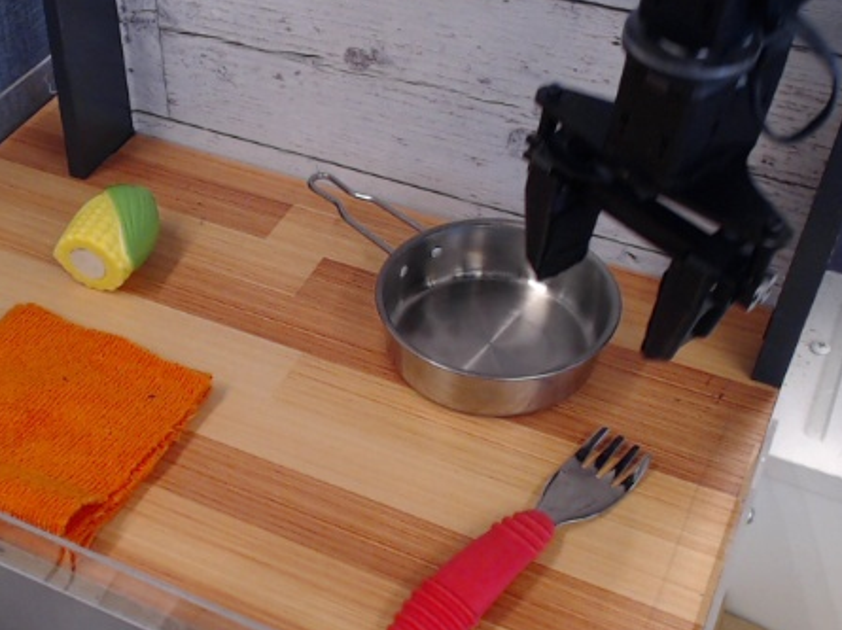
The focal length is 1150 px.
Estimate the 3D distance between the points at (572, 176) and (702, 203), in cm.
5.6
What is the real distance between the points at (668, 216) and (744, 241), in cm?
2.8
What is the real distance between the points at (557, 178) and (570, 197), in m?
0.016
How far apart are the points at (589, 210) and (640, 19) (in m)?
0.097
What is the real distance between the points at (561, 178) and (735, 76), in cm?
7.7
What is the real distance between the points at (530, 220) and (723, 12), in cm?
11.5
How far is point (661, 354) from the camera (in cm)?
39.6
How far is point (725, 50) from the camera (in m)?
0.331
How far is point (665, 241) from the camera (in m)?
0.382
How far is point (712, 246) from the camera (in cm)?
36.5
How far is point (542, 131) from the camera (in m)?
0.410
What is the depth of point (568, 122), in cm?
38.9
